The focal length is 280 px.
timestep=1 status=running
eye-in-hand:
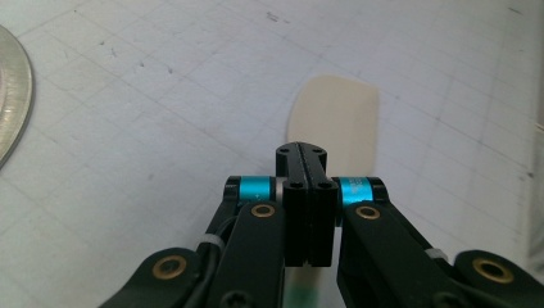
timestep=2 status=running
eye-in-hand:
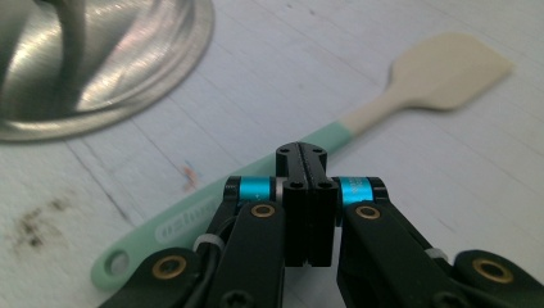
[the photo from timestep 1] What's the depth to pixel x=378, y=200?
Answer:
From where the picture was taken, pixel x=378, y=200 is about 7.5 cm away.
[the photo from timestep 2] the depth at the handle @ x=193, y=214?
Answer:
From the lens, the handle @ x=193, y=214 is about 9.1 cm away.
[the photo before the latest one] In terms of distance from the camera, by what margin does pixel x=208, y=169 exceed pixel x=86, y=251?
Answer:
The additional distance from the camera to pixel x=208, y=169, beyond pixel x=86, y=251, is 2.1 cm.
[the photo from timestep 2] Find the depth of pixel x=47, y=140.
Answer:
Judging by eye, pixel x=47, y=140 is 11.7 cm from the camera.
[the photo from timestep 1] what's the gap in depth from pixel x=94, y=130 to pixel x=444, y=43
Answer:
From the camera, pixel x=444, y=43 is more distant than pixel x=94, y=130 by 6.7 cm.
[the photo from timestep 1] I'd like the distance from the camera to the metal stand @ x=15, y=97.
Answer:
Measured from the camera, the metal stand @ x=15, y=97 is 11.7 cm away.
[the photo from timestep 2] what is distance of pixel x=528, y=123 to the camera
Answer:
In camera coordinates, pixel x=528, y=123 has a depth of 13.3 cm.
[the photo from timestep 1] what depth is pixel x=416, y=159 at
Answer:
In camera coordinates, pixel x=416, y=159 has a depth of 13.2 cm.
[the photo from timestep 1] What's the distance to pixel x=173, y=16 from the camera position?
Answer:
The distance between the camera and pixel x=173, y=16 comes out to 15.8 cm.
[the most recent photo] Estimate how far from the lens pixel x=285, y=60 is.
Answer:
Along the camera's viewing axis, pixel x=285, y=60 is 14.5 cm out.
